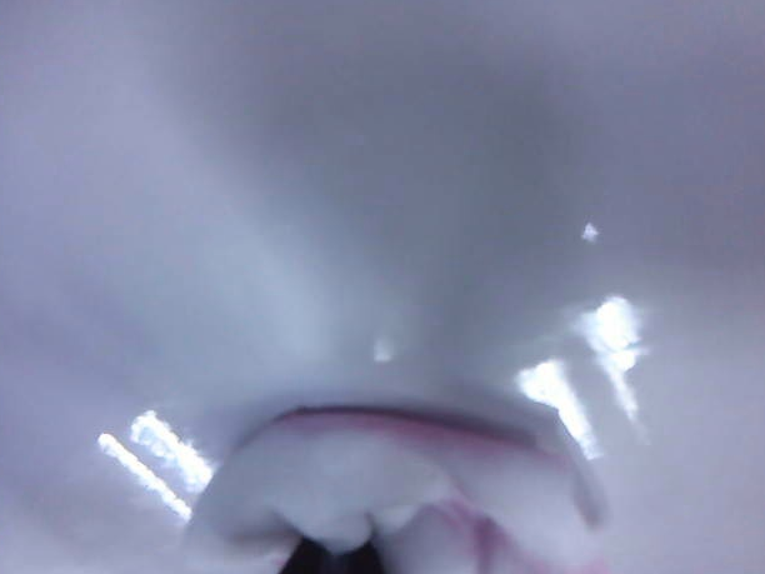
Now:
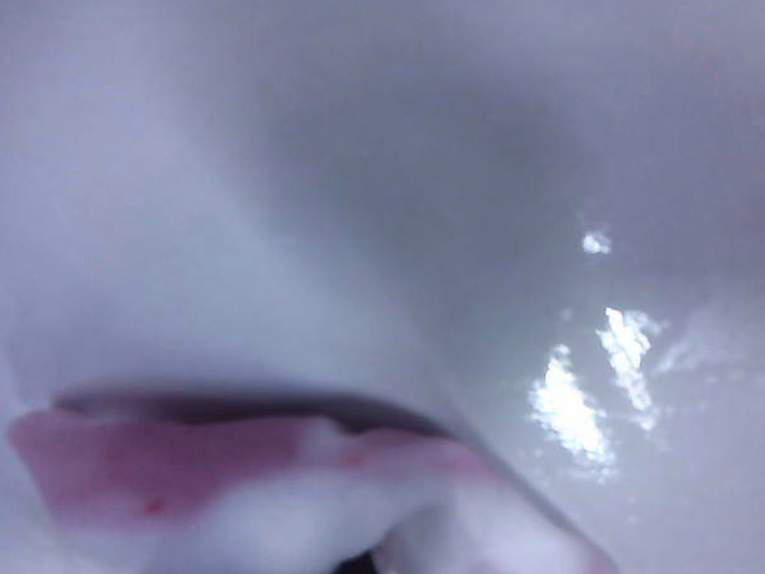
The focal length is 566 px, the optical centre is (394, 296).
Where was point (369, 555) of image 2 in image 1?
on the gripper
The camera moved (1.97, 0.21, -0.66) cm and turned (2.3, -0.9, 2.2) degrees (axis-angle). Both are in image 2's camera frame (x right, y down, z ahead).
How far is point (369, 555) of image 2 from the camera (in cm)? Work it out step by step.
Match in image 1: it moves with the camera, so can't triangulate
Estimated depth: about 8.4 cm
